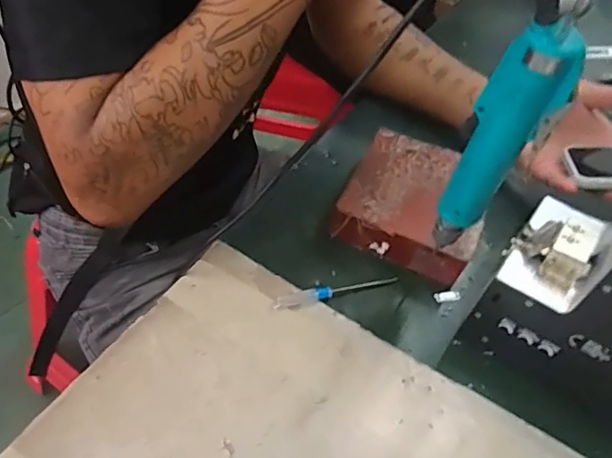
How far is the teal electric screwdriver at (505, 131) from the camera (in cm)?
38.7
